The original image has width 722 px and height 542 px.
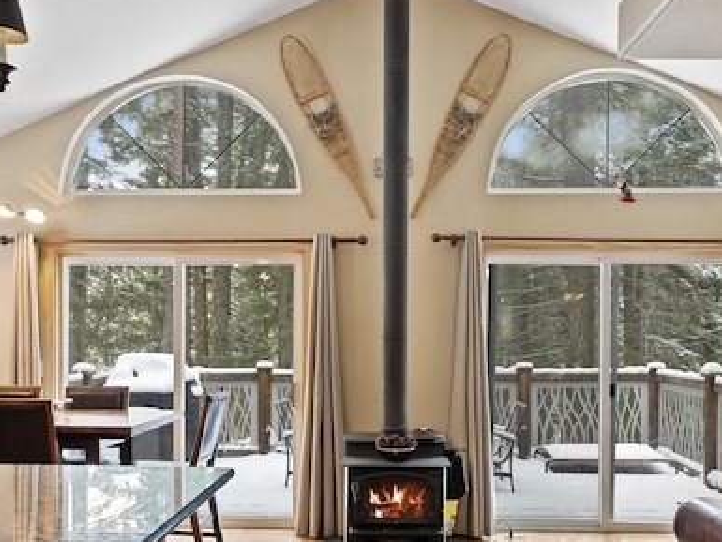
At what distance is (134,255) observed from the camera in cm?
552

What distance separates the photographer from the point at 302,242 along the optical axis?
17.5 ft

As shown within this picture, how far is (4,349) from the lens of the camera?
18.0 feet

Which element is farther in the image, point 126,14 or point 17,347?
point 17,347

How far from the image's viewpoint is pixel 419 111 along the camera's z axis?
17.4 ft

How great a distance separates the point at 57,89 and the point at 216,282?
5.30 ft

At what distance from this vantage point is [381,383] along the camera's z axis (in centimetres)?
499

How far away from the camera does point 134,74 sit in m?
5.38

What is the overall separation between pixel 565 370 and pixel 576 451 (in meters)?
0.56

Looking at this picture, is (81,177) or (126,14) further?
(81,177)

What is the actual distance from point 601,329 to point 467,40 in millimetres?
2154

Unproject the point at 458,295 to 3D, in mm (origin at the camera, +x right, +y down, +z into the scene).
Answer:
(643, 160, 5222)

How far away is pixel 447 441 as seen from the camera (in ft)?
16.9

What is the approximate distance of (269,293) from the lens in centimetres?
553

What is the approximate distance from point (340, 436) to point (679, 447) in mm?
2333

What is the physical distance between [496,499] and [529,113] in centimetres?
265

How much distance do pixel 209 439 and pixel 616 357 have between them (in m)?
2.75

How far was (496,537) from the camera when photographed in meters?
5.14

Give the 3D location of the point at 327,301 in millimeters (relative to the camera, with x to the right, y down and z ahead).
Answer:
(-218, 195, 5169)

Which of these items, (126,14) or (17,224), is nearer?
(126,14)

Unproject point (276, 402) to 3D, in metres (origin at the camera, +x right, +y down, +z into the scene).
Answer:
(-0.58, 0.90, 5.49)
